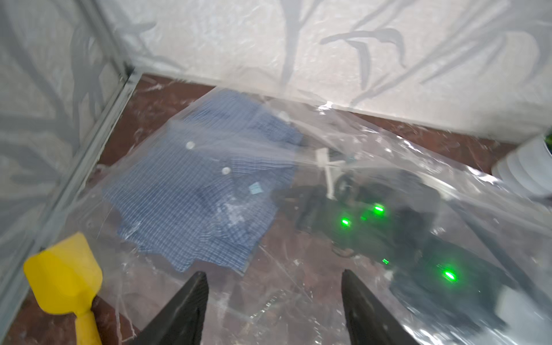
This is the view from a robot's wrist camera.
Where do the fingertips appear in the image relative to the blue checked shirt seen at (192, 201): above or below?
In the image, the fingertips are below the blue checked shirt seen at (192, 201).
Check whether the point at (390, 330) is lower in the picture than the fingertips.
Yes.
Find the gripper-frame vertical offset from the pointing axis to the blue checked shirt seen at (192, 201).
The gripper should go 0.110 m down.
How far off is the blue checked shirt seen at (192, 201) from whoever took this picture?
Its depth is about 0.338 m.
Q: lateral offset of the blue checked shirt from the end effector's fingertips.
My estimate is 0.144 m to the left.
